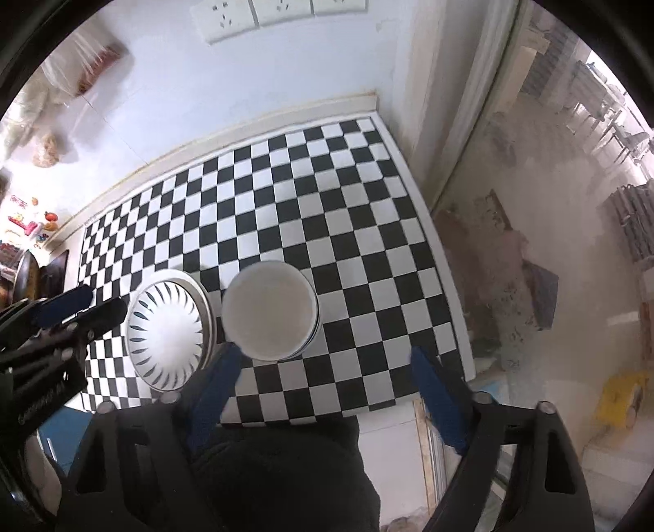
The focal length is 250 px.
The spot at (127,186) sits 43.8 cm from the camera.
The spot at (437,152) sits 37.8 cm from the camera.
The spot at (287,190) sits 39.8 cm from the camera.
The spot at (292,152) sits 42.0 cm from the camera.
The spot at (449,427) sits 6.6 cm from the camera.
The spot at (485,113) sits 24.2 cm from the camera.
